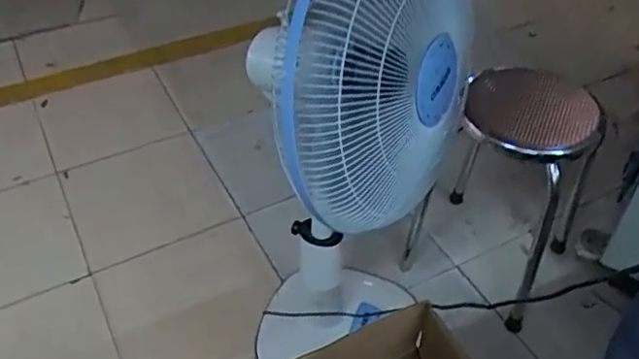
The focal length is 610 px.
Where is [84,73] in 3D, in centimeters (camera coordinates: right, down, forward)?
(-80.8, -36.5, 207.6)

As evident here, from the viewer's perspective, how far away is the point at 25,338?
4.555ft

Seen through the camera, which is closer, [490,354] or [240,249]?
[490,354]

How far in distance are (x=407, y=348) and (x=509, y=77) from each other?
2.100 feet

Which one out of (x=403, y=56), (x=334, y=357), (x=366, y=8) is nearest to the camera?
(x=366, y=8)

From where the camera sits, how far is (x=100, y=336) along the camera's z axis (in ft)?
4.51

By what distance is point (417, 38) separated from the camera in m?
0.72

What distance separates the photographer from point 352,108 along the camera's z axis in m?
0.67

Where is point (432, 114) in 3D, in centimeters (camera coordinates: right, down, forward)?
(14.8, -8.5, 79.2)

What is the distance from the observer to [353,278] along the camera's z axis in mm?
1487

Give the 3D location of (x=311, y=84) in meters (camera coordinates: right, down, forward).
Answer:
(-0.009, -0.102, 0.654)

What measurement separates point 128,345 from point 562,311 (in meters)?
0.98

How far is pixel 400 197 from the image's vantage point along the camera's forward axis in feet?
2.69

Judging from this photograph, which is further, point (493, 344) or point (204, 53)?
point (204, 53)

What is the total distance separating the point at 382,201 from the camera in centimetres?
80.2

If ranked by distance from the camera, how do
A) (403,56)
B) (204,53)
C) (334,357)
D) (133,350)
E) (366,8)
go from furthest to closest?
(204,53) > (133,350) > (334,357) > (403,56) > (366,8)

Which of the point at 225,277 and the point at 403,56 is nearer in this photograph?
the point at 403,56

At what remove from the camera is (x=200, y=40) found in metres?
2.19

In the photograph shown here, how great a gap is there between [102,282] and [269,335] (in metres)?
0.46

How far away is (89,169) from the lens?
6.009 ft

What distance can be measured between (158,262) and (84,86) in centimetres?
92.4

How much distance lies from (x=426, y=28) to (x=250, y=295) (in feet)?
2.90

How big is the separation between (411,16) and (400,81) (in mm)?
75
